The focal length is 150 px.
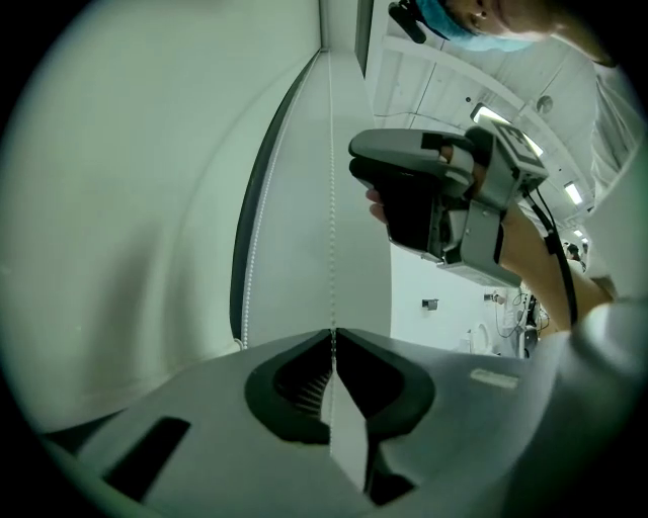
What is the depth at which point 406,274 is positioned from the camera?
5.444ft

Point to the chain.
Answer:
[331,202]

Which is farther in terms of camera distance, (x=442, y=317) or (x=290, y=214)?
(x=442, y=317)

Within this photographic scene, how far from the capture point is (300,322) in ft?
0.681

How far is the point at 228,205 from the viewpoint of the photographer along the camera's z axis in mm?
174

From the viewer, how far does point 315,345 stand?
0.087 meters

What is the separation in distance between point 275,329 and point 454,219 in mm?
244

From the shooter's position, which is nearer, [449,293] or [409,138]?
[409,138]

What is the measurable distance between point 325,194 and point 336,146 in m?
0.124

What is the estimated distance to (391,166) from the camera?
115mm

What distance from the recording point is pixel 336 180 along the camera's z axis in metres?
0.251

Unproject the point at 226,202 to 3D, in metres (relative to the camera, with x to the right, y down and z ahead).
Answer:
(-0.129, -0.071, 0.169)

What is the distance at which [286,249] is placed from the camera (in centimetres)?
23.0

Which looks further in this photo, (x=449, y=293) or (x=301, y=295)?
(x=449, y=293)

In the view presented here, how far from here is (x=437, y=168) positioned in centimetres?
8.7

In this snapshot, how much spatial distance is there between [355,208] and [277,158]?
192mm

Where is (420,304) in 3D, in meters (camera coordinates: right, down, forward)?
(1.092, 0.538, 1.576)

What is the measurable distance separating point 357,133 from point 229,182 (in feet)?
0.922
